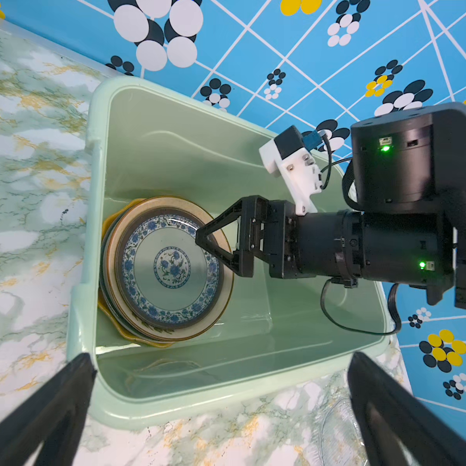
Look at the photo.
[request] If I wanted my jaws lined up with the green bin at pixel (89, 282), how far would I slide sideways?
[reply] left: 7.9 centimetres
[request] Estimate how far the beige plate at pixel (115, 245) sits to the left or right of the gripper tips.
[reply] left: 12.1 centimetres
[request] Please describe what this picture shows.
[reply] A black robotic gripper reaches into a pale green bin holding a stack of plates, set on a marble-patterned surface beside blue tiles with flower designs.
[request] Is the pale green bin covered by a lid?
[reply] No, the bin is open at the top.
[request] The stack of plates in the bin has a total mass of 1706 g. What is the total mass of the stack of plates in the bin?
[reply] The total mass of the stack of plates is 1706 g.
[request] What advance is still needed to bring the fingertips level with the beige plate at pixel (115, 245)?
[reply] about 20.2 centimetres
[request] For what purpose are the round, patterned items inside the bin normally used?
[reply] Serving food
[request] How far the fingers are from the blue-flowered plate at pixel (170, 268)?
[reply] about 26.8 centimetres
